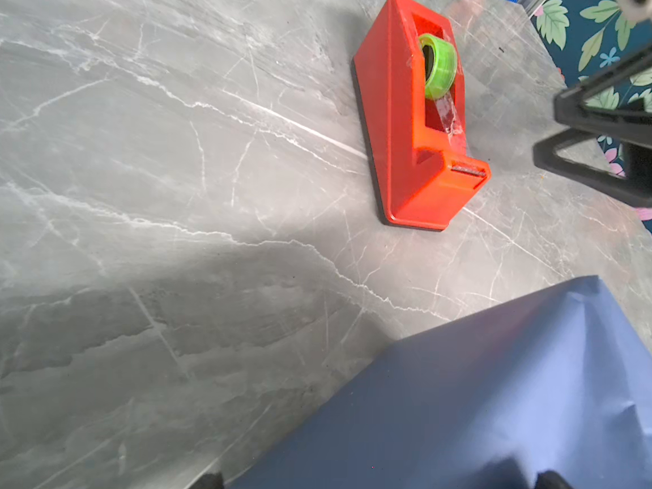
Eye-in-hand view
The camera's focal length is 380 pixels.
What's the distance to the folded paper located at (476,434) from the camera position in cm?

8.7 cm

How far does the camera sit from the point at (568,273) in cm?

36.8 cm

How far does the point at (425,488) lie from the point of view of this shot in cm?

7.9 cm

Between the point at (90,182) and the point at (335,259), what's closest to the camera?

the point at (90,182)

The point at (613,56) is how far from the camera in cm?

55.7 cm

